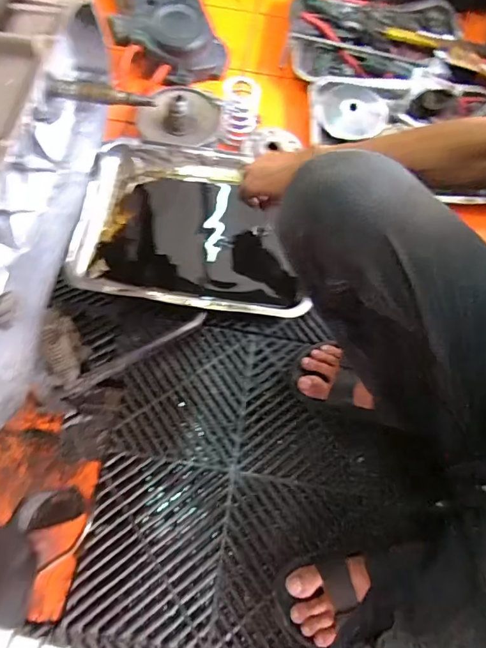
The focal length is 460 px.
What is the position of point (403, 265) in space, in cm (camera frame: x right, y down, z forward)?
(11.6, -4.4, 33.8)

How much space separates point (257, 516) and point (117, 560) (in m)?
0.19

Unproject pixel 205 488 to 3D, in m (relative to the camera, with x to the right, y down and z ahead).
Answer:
(-0.052, 0.222, 0.654)

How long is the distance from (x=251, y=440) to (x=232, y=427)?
0.03 m

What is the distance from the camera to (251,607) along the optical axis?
1.984 ft

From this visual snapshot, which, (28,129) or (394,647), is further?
(28,129)

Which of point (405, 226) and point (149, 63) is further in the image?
point (149, 63)

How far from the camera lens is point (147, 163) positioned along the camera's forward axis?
0.79 metres

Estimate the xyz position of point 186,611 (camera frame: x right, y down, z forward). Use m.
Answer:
(-0.071, 0.345, 0.594)

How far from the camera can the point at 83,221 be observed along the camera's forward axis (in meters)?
0.74

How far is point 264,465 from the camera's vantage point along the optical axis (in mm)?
670

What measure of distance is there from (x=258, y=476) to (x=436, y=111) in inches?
29.12

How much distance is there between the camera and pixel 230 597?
1.994 feet

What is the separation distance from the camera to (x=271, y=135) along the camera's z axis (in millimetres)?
840

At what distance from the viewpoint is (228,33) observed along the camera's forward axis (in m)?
1.03

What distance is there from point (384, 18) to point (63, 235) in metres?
0.92

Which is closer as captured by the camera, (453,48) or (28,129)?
(28,129)

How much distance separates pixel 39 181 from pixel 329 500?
1.820ft

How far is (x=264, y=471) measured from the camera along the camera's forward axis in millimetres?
667

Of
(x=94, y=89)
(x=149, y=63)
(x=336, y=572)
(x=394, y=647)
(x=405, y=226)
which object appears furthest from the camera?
(x=149, y=63)

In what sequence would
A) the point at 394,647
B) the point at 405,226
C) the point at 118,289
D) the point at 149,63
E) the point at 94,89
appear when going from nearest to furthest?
the point at 394,647 → the point at 405,226 → the point at 94,89 → the point at 118,289 → the point at 149,63

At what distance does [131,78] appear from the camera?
0.87 meters

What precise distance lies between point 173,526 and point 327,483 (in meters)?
0.21
